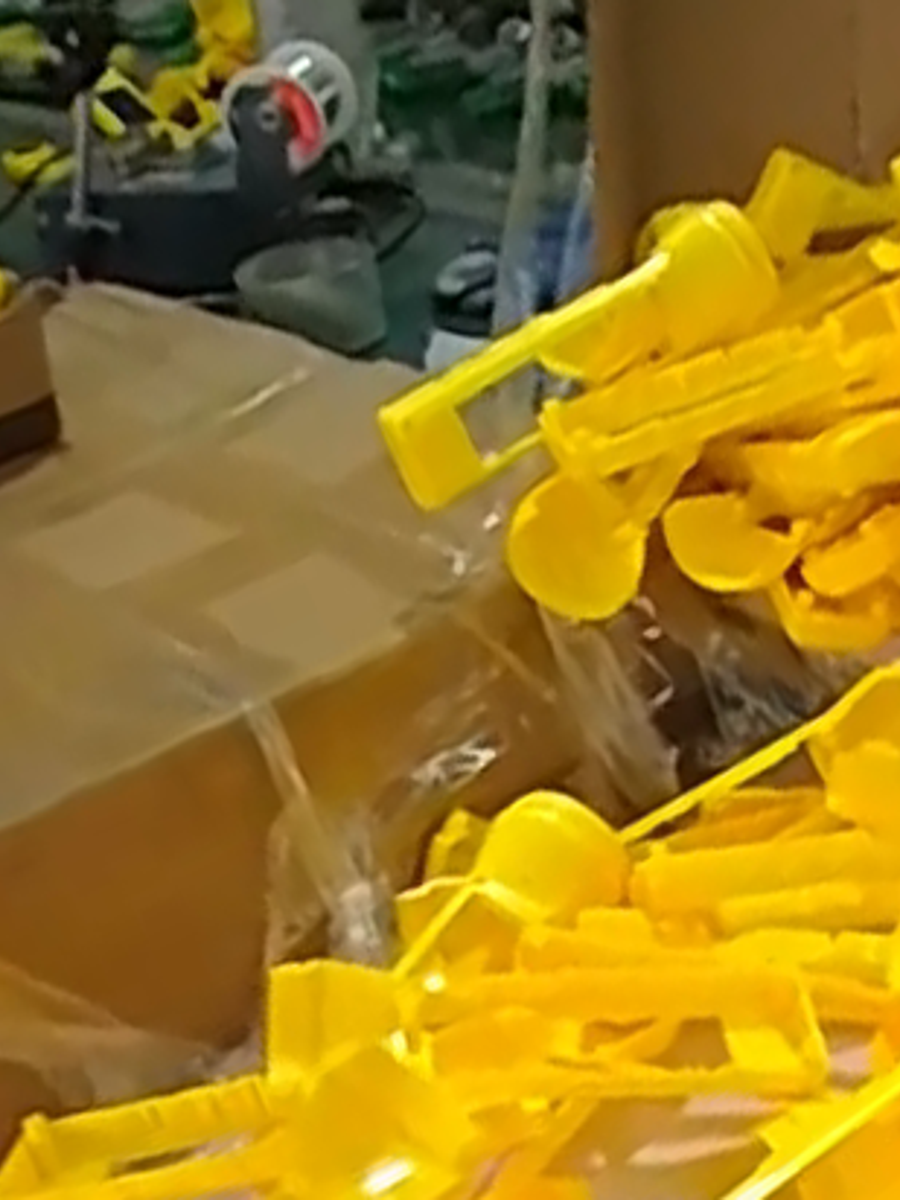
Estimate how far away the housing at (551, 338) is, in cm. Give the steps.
Edges: (392, 459), (760, 237)
Physical size ≈ 16.4 cm
Size in the image = √((760 − 392)² + (459 − 237)²) = 430 px
Focal length ≈ 1760 px
Distance = focal length × physical size ÷ size in the image = 1760 × 16.4 ÷ 430 = 67.1 cm
